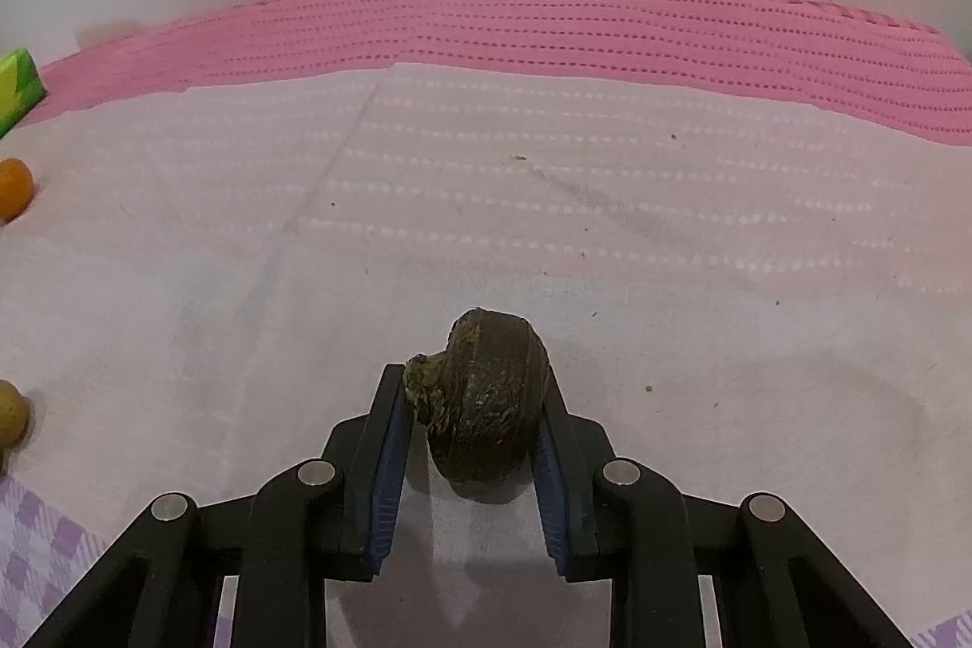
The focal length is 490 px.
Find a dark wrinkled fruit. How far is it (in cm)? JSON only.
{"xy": [478, 394], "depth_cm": 9.5}
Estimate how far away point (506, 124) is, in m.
0.20
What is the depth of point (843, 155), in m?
0.18
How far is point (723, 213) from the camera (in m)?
0.16
